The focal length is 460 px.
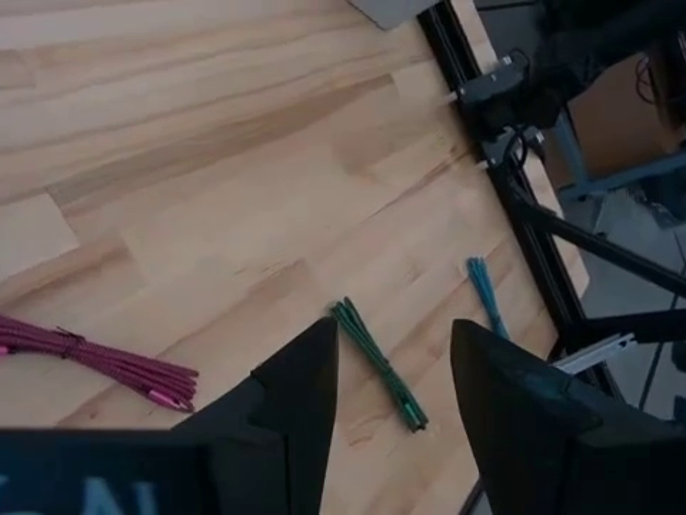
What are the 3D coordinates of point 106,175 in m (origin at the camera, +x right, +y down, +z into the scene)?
(-0.173, -0.060, 0.342)

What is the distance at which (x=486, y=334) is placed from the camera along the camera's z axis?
0.302 ft

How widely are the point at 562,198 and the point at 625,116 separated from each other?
0.477 meters

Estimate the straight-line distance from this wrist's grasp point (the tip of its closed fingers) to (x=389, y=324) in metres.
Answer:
0.395

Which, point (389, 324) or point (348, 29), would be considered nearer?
point (389, 324)

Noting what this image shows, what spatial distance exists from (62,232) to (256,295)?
152mm

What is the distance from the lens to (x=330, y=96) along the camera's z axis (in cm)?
50.9

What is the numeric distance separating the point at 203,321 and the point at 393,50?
433 millimetres

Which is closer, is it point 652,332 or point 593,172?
point 652,332

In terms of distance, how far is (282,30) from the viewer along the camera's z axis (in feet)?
1.585

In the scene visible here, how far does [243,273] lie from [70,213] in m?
0.135

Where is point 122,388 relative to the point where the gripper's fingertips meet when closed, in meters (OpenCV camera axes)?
(-0.165, 0.070, 0.212)

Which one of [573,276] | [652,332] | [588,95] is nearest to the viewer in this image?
[652,332]

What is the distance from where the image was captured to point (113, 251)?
13.20 inches

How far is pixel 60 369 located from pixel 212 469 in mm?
320

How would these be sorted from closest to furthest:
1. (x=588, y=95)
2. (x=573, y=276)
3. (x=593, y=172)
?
(x=573, y=276), (x=588, y=95), (x=593, y=172)

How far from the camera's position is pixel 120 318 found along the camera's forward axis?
0.329 m

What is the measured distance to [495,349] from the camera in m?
0.084

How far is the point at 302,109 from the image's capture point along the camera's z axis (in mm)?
478

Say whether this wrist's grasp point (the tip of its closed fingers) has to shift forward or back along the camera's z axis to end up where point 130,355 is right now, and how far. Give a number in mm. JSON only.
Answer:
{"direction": "forward", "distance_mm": 215}

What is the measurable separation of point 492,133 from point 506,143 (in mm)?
29

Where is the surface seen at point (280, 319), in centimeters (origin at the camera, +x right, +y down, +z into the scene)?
(-5.5, 5.5, 41.2)

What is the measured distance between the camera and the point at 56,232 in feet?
1.030

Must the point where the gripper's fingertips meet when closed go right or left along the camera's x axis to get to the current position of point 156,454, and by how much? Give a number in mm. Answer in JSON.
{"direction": "left", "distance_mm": 27}

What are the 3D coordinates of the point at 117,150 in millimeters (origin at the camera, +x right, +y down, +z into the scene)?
(-169, -80, 351)

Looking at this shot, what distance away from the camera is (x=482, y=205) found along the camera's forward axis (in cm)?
66.7

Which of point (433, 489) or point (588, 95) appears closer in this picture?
point (433, 489)
